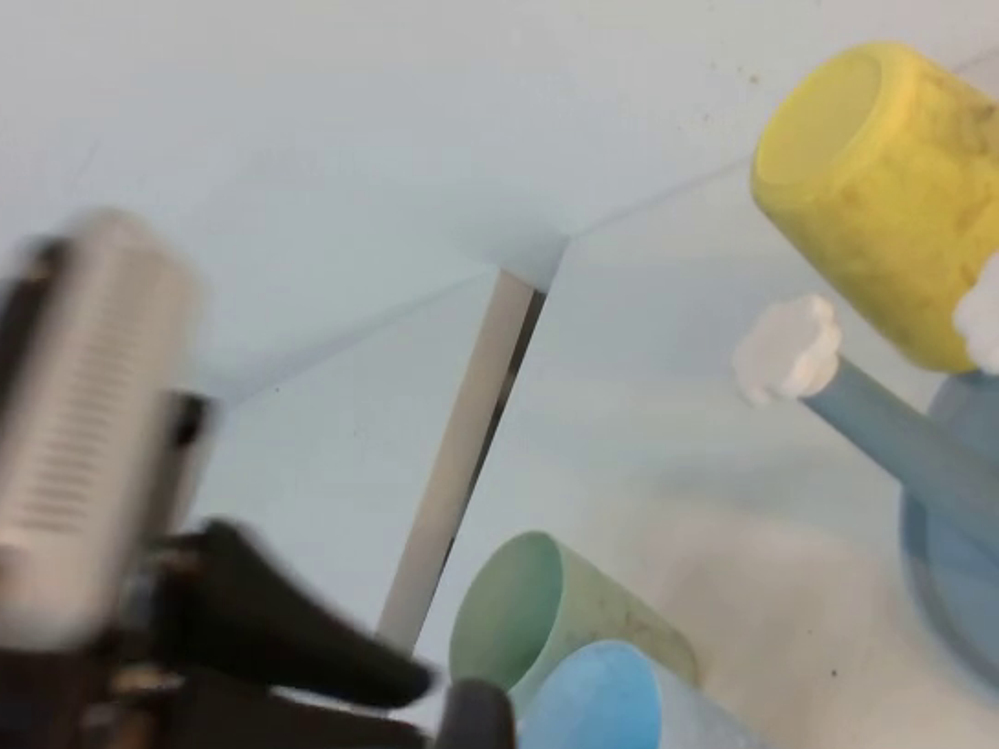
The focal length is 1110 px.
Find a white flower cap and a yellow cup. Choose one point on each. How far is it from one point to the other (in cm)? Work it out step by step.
White flower cap: at (789, 350), depth ≈ 26.9 cm
Yellow cup: at (889, 184), depth ≈ 29.9 cm
Offset in the image plane ≈ 6.0 cm
Depth offset = 29.9 − 26.9 = 3.0 cm
Total distance = √(offset in the image plane² + depth offset²) = √(6.0² + 3.0²) = 6.7 cm
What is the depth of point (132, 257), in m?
0.238
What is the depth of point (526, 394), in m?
0.631
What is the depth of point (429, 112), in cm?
59.1
